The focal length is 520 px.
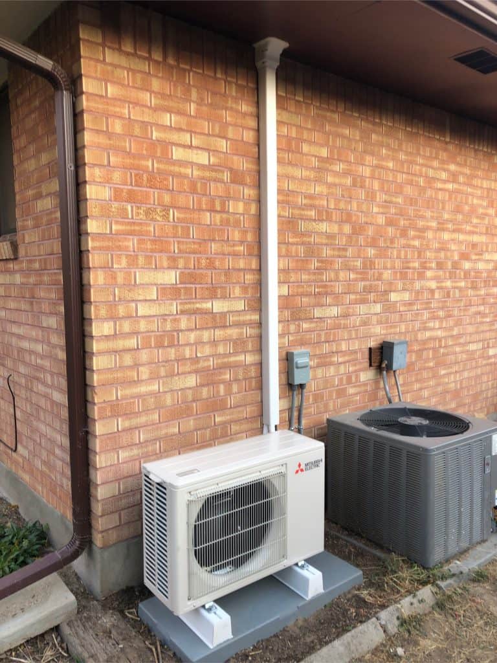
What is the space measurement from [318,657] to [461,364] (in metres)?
3.15

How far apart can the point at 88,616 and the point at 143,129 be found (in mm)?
2357

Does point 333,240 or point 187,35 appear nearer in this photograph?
point 187,35

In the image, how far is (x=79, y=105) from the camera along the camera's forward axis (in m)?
2.39

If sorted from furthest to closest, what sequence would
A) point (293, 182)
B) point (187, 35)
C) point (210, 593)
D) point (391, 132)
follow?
point (391, 132)
point (293, 182)
point (187, 35)
point (210, 593)

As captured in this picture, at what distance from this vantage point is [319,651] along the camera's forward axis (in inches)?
87.4

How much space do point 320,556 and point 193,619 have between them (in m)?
0.86

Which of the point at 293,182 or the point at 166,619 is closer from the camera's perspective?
the point at 166,619

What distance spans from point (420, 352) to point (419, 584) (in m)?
1.98

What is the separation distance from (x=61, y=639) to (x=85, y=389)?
1.15m

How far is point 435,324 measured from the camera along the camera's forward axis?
14.3 feet

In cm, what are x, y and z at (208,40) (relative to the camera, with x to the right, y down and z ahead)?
(-22, -156, 277)

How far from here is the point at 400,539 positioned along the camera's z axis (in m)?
2.93

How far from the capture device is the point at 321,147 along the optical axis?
3.39 m

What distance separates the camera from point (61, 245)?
2518 millimetres

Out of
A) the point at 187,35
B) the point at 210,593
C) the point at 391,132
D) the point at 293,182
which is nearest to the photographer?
the point at 210,593

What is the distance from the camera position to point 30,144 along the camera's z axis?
9.61 ft

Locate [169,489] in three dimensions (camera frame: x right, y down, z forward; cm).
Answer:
(-33, 66, 217)

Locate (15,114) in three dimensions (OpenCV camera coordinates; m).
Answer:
(-1.39, -1.30, 3.10)

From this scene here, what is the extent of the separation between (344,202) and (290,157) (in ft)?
1.82

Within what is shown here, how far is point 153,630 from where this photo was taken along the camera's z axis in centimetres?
234

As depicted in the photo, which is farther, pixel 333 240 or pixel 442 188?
pixel 442 188

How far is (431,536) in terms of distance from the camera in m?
2.79
